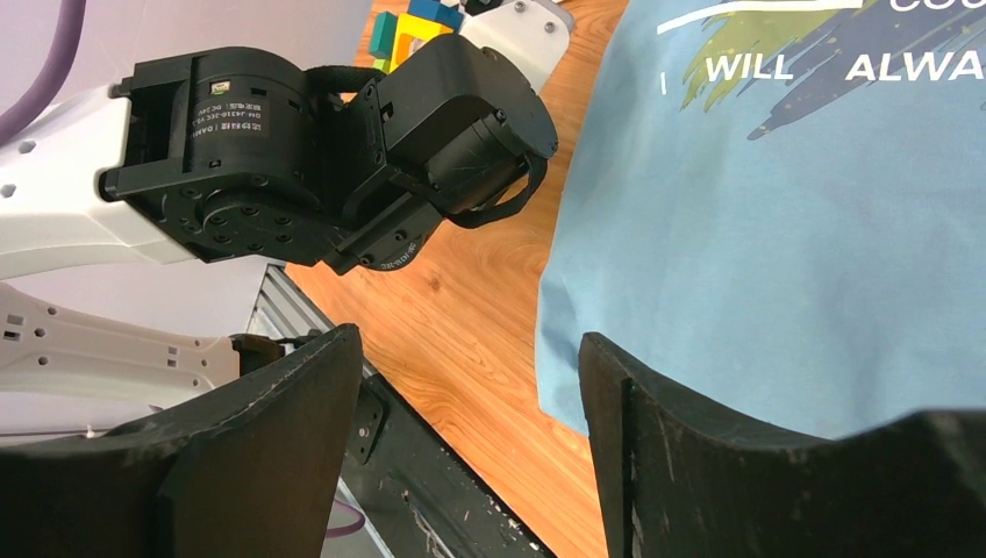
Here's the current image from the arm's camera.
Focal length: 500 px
Q1. Which side would I find the blue garment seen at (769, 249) on relative to my fingers, left or right?
A1. Right

Q2. How far in front of the end effector tip, along its axis, is the blue garment?
A2. 82 mm

